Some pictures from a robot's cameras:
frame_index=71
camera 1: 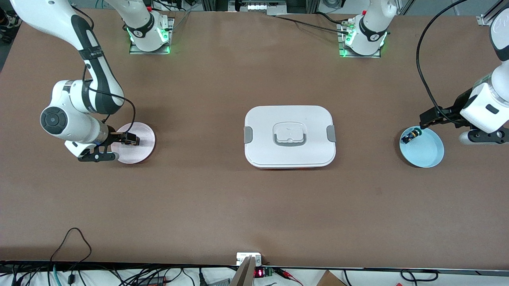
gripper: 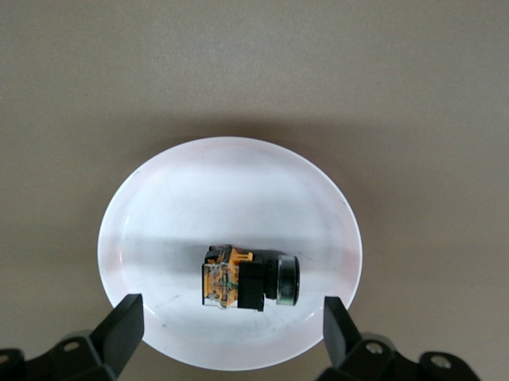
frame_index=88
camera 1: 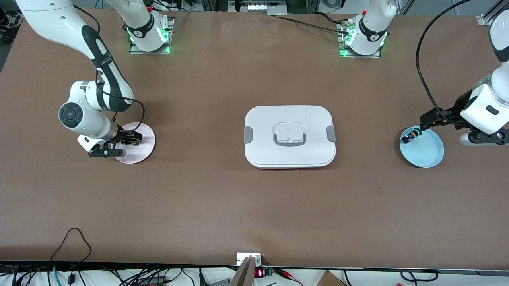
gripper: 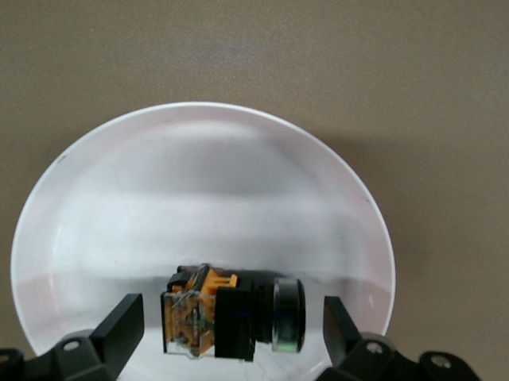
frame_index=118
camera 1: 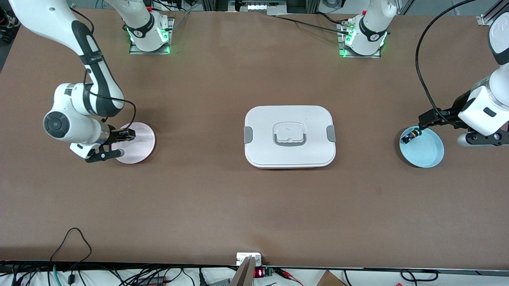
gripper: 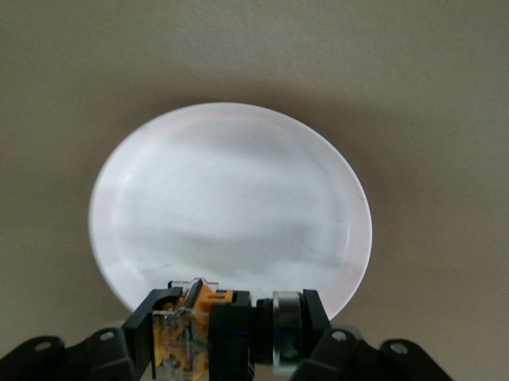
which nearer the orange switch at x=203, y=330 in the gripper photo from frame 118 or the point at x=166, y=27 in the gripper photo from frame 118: orange switch at x=203, y=330 in the gripper photo from frame 118
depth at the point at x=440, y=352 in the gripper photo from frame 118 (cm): 25.0
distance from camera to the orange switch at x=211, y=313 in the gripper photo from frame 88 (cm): 14.1
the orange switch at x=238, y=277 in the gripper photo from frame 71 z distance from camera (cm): 20.6
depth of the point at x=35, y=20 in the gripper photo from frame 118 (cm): 17.8
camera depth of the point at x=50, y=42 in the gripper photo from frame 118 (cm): 18.2
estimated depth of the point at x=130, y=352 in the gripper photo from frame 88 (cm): 13.5
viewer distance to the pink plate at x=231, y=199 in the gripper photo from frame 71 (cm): 22.0
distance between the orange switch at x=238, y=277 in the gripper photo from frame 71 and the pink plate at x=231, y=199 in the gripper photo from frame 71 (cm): 5.4
